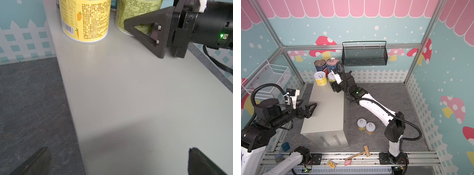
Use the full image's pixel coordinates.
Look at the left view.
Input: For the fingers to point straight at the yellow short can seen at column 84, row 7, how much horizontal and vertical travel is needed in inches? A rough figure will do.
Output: 2 inches left, 3 inches up.
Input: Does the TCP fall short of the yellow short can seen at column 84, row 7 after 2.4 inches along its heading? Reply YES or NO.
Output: YES.
